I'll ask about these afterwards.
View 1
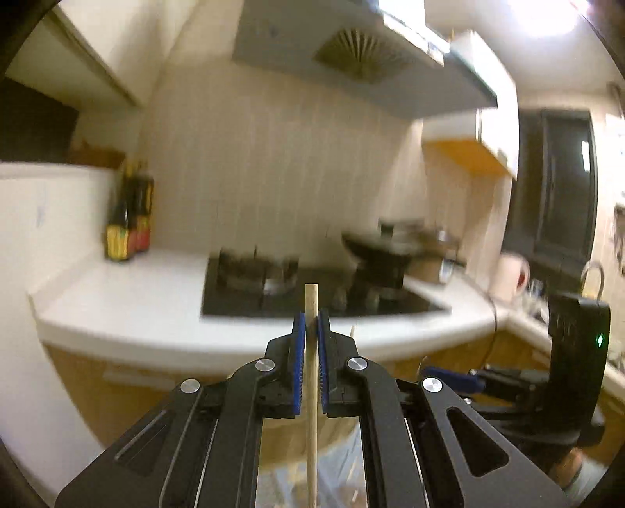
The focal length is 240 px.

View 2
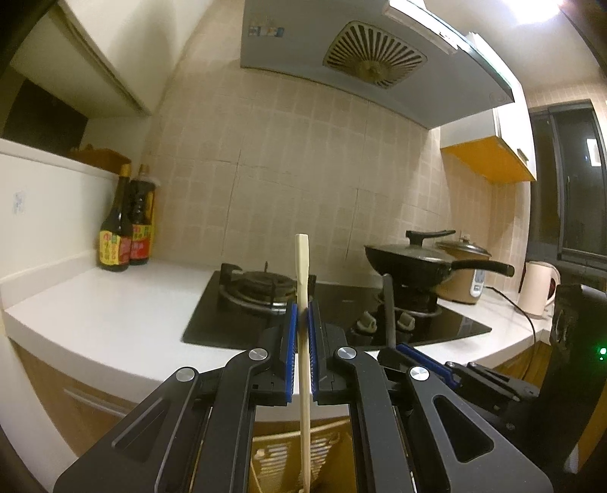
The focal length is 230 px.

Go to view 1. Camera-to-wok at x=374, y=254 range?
0.714 m
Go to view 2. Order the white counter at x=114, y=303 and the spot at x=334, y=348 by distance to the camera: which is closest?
the spot at x=334, y=348
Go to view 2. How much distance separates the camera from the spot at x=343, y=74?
0.699 m
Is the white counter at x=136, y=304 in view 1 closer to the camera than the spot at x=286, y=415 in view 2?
no
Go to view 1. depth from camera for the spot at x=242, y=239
0.883 m
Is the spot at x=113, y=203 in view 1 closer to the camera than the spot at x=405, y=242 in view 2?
yes
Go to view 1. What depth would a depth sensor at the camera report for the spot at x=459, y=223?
1.317 m
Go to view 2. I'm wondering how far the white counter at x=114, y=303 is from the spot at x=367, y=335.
0.463 m
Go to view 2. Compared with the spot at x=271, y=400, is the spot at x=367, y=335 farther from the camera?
yes
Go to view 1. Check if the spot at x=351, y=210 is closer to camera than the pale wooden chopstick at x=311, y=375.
no
